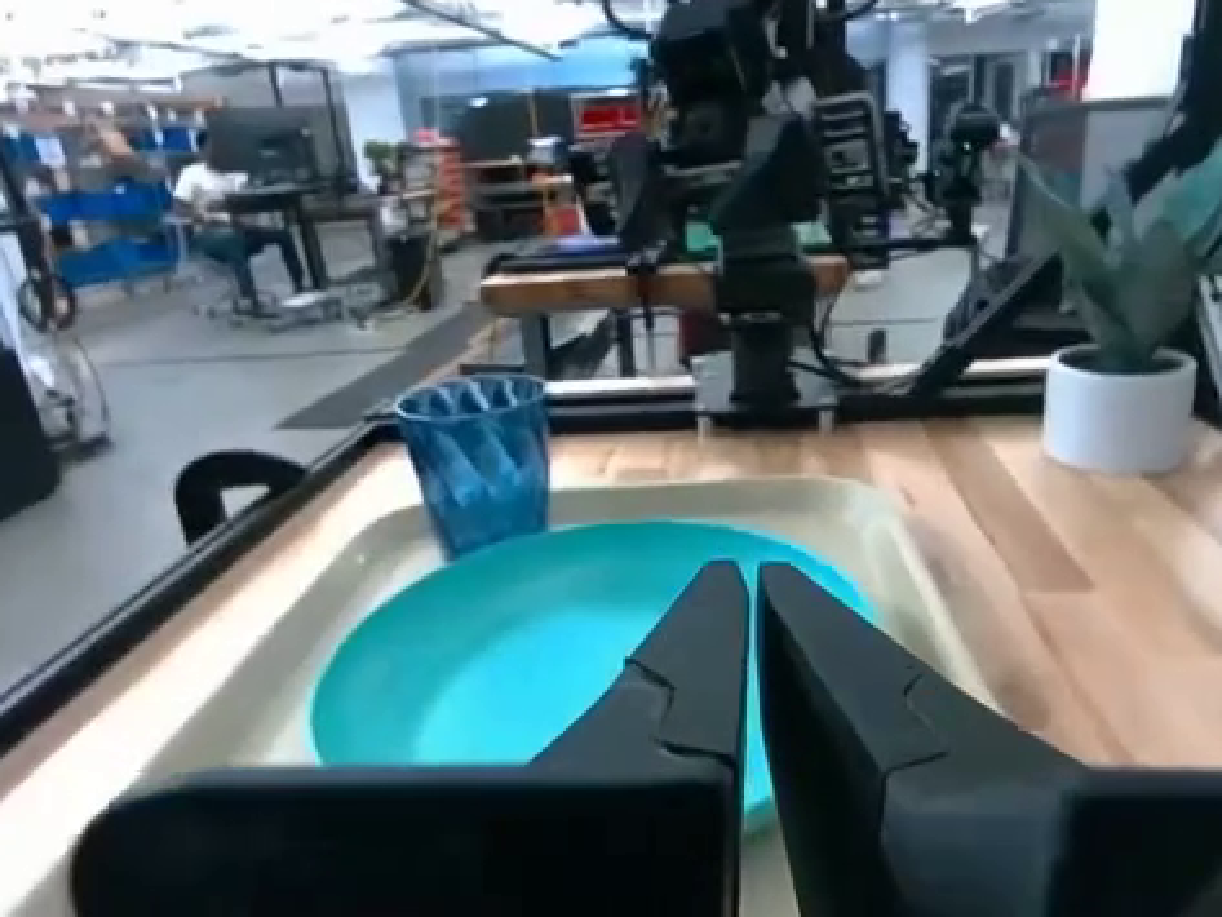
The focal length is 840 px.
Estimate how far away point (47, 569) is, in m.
2.55
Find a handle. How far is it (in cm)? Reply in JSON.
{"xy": [218, 473], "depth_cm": 63.3}
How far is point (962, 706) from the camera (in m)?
0.07
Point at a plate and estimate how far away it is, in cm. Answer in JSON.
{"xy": [476, 662], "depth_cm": 41.7}
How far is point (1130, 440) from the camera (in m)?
0.59
